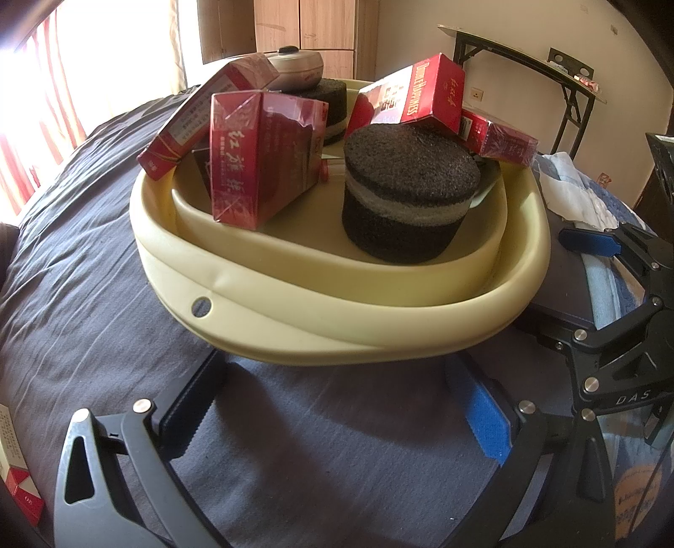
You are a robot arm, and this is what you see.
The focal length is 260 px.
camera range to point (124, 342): 9.9 cm
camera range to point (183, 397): 6.5 cm
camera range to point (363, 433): 8.9 cm
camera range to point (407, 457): 8.3 cm
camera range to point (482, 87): 112.7 cm
